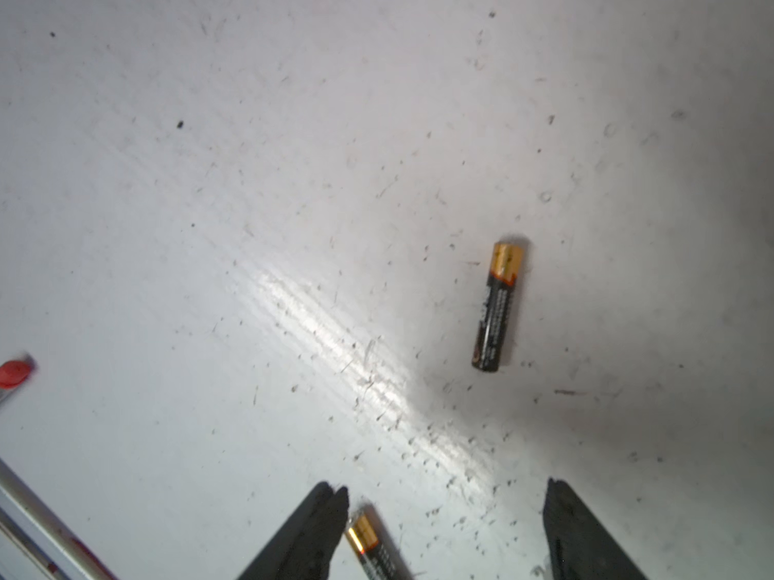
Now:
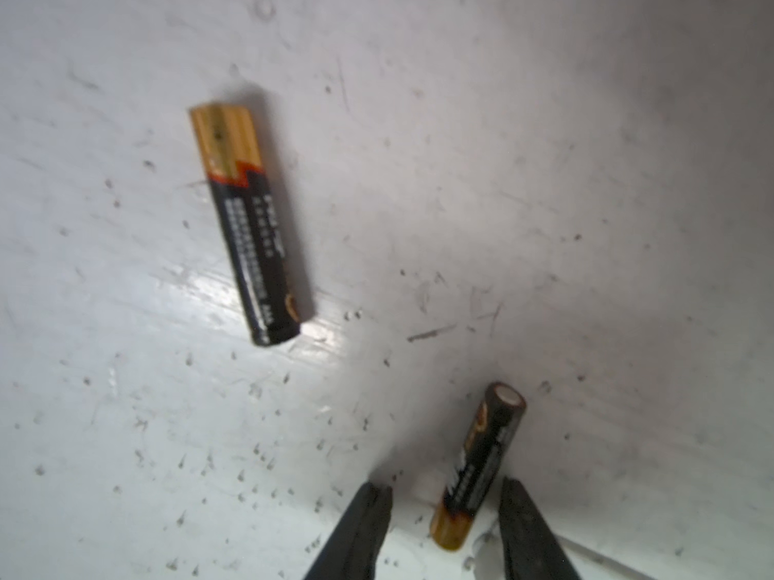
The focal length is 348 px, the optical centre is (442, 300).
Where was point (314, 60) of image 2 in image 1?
[561, 227]
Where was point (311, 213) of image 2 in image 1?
[527, 299]
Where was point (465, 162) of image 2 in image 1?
[625, 302]
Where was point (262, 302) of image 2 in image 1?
[492, 345]
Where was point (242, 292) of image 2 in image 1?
[480, 334]
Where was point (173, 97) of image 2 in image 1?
[481, 221]
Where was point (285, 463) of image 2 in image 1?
[443, 443]
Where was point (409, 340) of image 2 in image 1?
[555, 392]
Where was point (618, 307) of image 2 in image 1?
[697, 419]
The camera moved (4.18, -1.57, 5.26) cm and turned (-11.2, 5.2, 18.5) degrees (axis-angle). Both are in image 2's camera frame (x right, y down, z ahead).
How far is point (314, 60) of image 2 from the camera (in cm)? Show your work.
In image 1: (561, 227)
Lens distortion: small, but non-square pixels can throw off triangulation
Depth by eye ≈ 6.6 cm
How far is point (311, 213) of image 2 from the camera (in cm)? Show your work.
In image 1: (527, 299)
Lens distortion: small
With the camera's turn undone = (527, 299) rotated by (11.2, -5.2, -18.5) degrees = (481, 209)
Shift in x = 481 - 311 = 170 px
Pixels from centre = 481 - 442 = 39 px
Depth = (focal length × move right - pixels from centre × move ahead) / shift = (348 × 4.18 - 39 × 5.26) / 170 = (1454.64 - 205.14) / 170 = 1249.5 / 170 = 7.3 cm
